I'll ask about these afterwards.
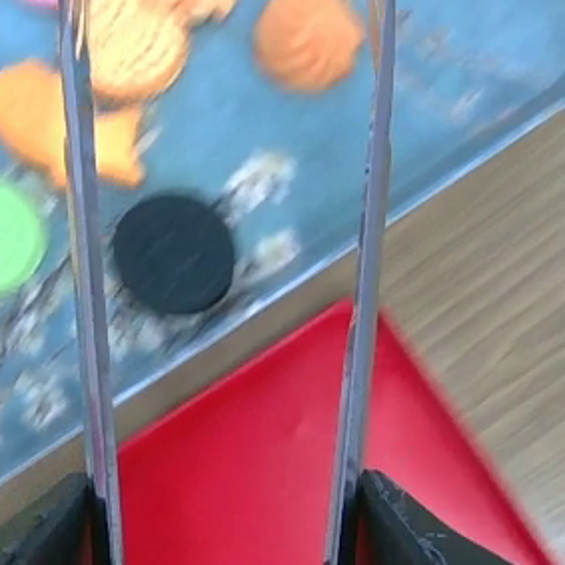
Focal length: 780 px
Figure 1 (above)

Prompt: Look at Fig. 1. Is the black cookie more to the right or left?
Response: Left

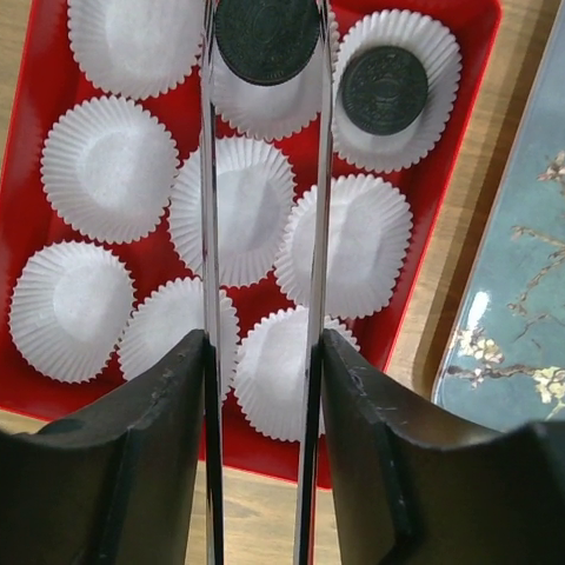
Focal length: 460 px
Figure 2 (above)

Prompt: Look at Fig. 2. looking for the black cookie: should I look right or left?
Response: Right

